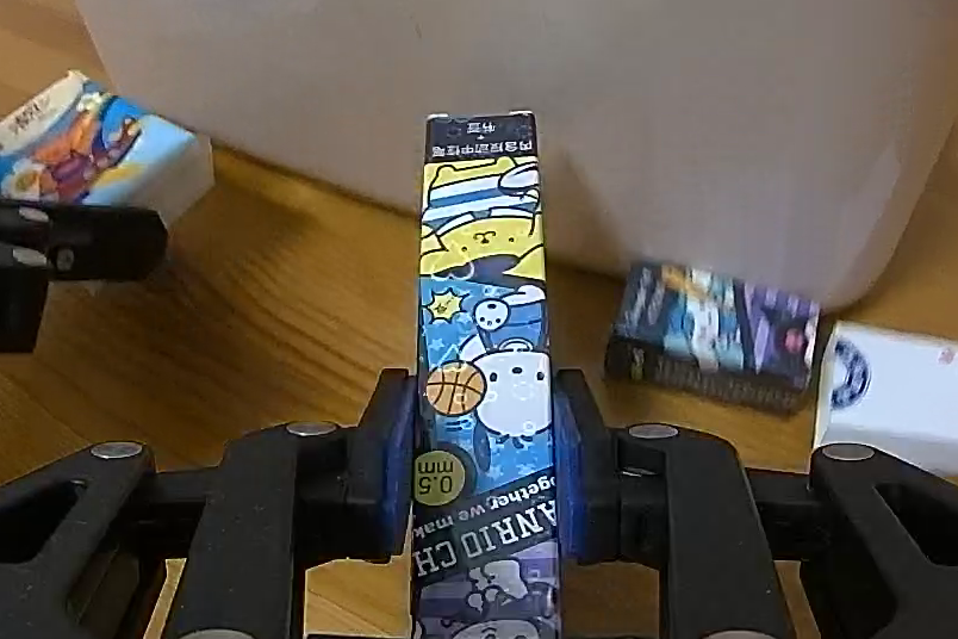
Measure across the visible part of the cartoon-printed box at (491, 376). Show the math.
Actual size ≈ 2.0 cm
Edge pixels: (418, 376), (551, 376)
Size in the image = 551 - 418 = 133 px
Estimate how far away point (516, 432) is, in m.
0.128
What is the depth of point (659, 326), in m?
0.210
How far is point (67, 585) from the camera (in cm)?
6.3
